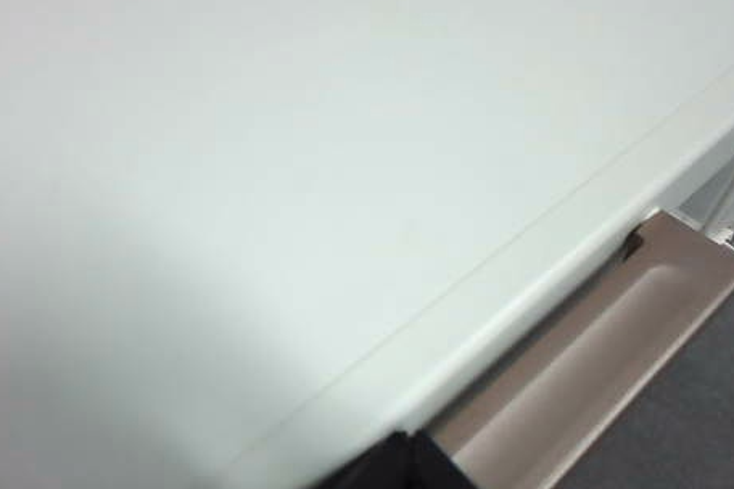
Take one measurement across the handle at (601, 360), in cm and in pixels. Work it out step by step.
True size: about 2.3 cm
Edges: (560, 318), (635, 395)
Size in pixels = sqrt((635 - 560)^2 + (395 - 318)^2) = 107 px
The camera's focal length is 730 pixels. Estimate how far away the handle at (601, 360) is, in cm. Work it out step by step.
Depth = focal length * true size / size in pixels = 730 * 2.3 / 107 = 15.7 cm
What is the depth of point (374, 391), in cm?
13.1
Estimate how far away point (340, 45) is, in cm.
18.6
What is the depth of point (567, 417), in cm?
14.9
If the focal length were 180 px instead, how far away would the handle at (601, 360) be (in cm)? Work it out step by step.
Depth = focal length * true size / size in pixels = 180 * 2.3 / 107 = 3.9 cm
